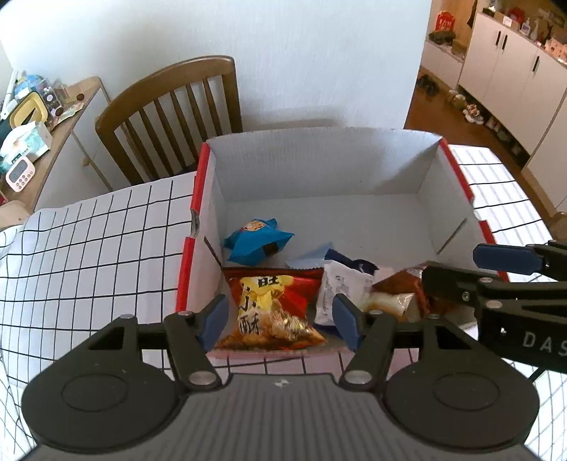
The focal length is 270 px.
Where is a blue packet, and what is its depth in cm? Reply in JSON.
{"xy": [259, 241], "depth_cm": 25.6}
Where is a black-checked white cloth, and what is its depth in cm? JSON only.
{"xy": [88, 255], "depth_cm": 32.4}
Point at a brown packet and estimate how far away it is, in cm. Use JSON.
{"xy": [397, 283], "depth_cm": 24.7}
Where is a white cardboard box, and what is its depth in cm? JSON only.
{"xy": [319, 166], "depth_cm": 30.5}
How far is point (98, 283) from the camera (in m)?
0.299
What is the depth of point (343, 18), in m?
0.681
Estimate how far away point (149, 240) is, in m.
0.331
